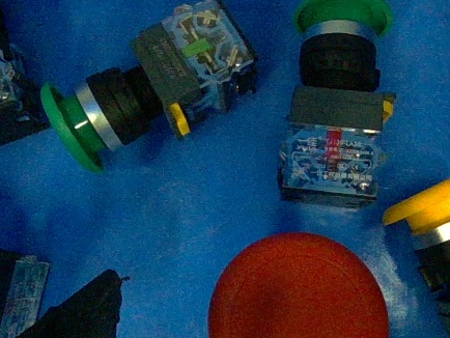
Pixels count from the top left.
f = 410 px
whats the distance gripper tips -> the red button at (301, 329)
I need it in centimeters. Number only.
1.6

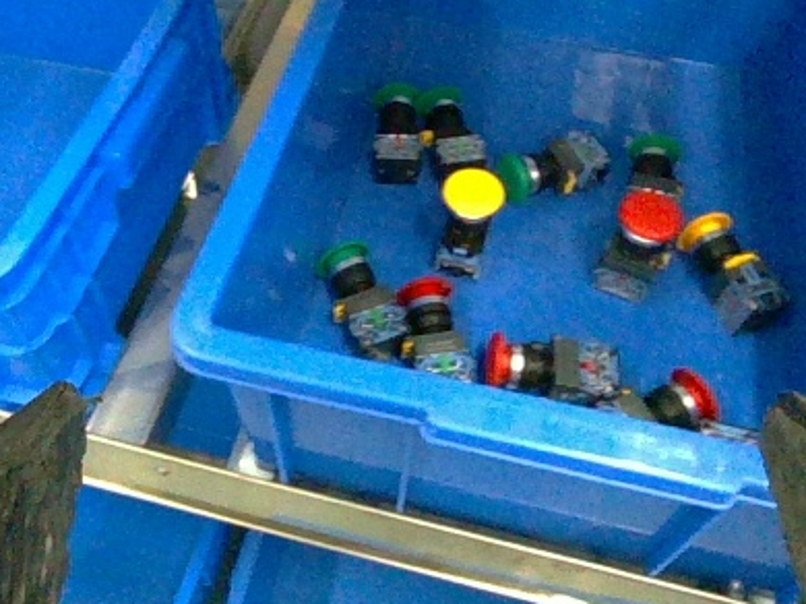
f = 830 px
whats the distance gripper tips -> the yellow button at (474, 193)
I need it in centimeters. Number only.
43.3

